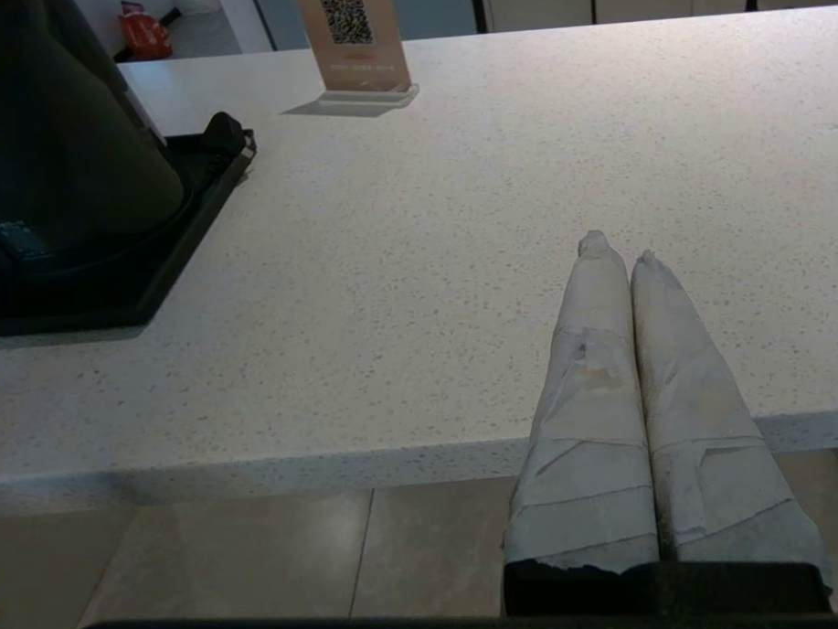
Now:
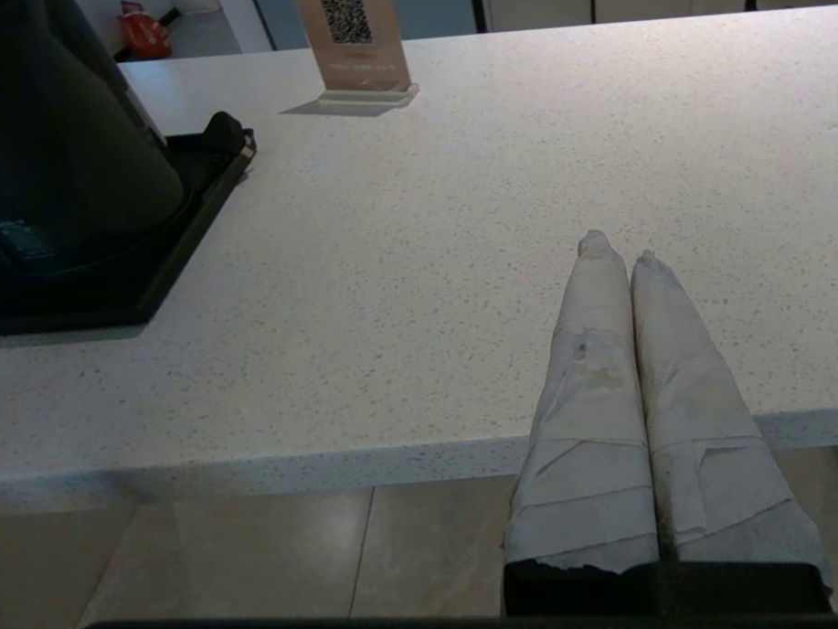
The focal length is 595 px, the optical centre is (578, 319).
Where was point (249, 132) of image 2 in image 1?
[249, 132]
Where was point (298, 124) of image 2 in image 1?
[298, 125]
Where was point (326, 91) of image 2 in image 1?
[326, 92]
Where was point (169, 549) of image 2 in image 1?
[169, 549]
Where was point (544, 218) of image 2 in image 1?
[544, 219]
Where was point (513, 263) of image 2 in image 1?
[513, 264]
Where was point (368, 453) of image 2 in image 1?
[368, 455]
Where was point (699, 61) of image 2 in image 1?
[700, 62]
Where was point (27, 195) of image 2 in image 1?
[27, 195]
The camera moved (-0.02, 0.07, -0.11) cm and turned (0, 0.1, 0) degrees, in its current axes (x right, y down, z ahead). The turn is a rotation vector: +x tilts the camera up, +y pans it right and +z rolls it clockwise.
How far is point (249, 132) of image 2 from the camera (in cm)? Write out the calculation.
Same point in image 1: (249, 132)
Lens distortion: small
Without the rotation = (249, 132) rotated by (0, -0.1, 0) degrees = (248, 132)
Shift in x = 248 − 249 = -1 px, too small to triangulate
Depth by eye ≈ 52.0 cm
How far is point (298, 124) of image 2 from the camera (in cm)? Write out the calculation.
Same point in image 1: (298, 125)
Lens distortion: small
Without the rotation = (298, 125) rotated by (0, -0.1, 0) degrees = (297, 125)
Shift in x = 297 − 298 = -1 px, too small to triangulate
Depth by eye ≈ 57.9 cm
